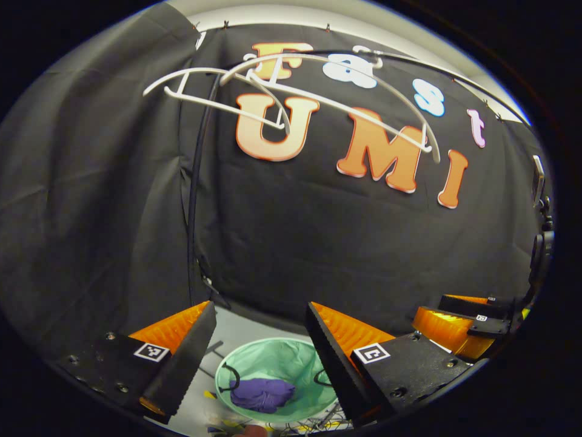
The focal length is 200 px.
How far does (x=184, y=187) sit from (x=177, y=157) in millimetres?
146

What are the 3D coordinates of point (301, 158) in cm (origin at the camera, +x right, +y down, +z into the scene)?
(3.9, -23.1, 63.5)

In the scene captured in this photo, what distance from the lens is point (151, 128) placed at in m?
0.495

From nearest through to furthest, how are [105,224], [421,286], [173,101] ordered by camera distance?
[105,224]
[173,101]
[421,286]

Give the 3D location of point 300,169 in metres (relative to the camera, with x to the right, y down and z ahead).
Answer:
(0.035, -0.188, 0.643)

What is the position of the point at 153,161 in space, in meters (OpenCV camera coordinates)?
(-0.486, -0.243, 0.543)

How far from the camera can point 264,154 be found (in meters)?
0.648

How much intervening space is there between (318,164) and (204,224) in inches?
20.90

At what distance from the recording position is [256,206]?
2.292 feet

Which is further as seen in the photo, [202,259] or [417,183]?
[202,259]

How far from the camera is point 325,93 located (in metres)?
0.596

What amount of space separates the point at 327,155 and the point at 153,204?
25.54 inches

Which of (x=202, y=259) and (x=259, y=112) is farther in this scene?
(x=202, y=259)

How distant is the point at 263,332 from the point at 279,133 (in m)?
1.022

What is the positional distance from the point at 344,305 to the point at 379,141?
0.761m

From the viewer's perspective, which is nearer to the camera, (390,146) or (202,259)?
(390,146)

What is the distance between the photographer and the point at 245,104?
2.027ft

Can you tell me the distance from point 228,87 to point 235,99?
85 mm

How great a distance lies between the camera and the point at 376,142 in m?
0.579

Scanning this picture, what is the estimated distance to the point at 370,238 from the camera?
0.670 metres

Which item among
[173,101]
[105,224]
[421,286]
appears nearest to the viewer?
[105,224]

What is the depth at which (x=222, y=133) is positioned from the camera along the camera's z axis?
0.655 meters

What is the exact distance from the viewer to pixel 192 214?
35.1 centimetres
